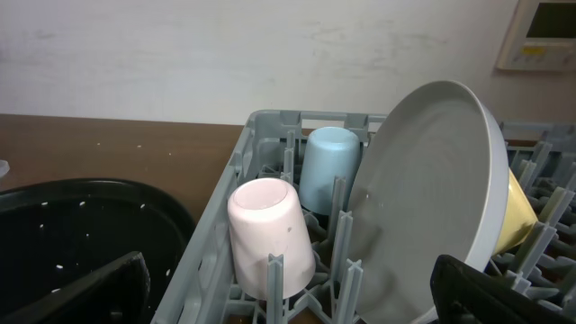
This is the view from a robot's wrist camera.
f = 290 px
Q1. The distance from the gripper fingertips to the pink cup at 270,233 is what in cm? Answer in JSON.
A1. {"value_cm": 12.9}

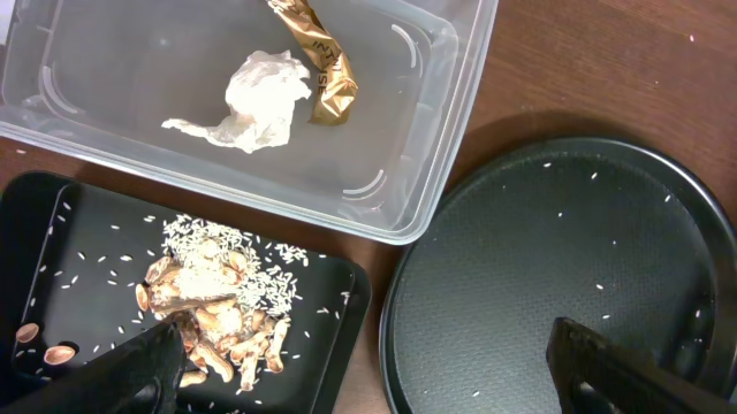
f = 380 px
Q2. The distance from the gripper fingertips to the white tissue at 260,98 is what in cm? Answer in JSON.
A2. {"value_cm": 21.4}

